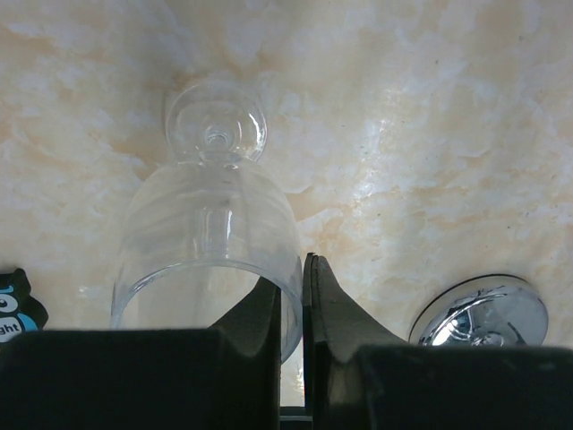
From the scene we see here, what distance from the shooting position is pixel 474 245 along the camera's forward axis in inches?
13.88

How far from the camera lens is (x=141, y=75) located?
0.828 ft

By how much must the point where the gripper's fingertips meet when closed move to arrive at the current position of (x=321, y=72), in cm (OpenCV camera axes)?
(2.0, -11.7, 11.6)

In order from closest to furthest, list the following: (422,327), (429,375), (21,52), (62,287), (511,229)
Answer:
(429,375)
(21,52)
(62,287)
(511,229)
(422,327)

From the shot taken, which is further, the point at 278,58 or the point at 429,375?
the point at 278,58

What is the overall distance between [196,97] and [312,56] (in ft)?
0.272

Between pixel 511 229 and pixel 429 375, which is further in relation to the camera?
pixel 511 229

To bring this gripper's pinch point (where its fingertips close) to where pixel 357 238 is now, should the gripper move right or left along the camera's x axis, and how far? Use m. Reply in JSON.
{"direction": "right", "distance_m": 0.057}

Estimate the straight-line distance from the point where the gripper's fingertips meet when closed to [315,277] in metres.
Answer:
0.029

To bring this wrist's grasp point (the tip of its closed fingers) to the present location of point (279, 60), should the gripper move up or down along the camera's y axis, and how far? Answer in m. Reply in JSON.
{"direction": "up", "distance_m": 0.122}

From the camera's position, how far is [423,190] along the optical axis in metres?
0.318

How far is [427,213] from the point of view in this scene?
0.330m

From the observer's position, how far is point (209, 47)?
24.9cm

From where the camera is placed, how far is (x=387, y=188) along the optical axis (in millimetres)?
313

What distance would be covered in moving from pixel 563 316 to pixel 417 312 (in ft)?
0.591

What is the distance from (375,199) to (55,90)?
0.240 metres

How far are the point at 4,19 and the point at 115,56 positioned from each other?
6.1cm

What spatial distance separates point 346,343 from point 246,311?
1.22 inches

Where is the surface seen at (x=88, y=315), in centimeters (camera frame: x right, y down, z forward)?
(-16.9, 8.6, 33.4)

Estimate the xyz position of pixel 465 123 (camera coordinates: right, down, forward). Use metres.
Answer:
(0.139, -0.071, 0.294)

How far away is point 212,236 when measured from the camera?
12.8cm

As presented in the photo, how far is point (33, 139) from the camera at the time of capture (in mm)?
263

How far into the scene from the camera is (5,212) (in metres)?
0.284

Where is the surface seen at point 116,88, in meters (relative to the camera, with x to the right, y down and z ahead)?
(-0.110, -0.083, 0.254)

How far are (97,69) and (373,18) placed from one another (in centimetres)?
18.2

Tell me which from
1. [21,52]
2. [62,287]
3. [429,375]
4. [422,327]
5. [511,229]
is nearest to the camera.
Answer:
[429,375]
